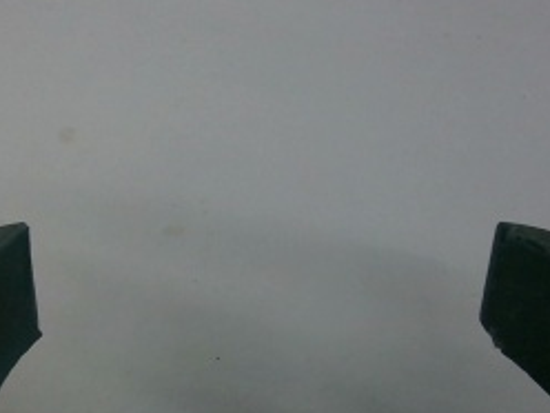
For this image, determine the depth of the spot at (395, 165). [centimeters] About 17.0 cm
Give me the depth of the spot at (473, 78). [centimeters] About 19.7 cm
Along the viewing direction, how far away is the spot at (151, 169) in centimeters? About 16.2 cm
Report the depth value at the spot at (424, 323). [centimeters] About 13.9 cm
Tell me how far into the scene the spot at (114, 376) sits, measured from the camera. [centimeters] About 12.4 cm
How far is the spot at (196, 334) from me, looking through this camera in centimeters? About 13.2 cm
Depth estimate for the spot at (435, 318), please. [centimeters] About 14.0 cm
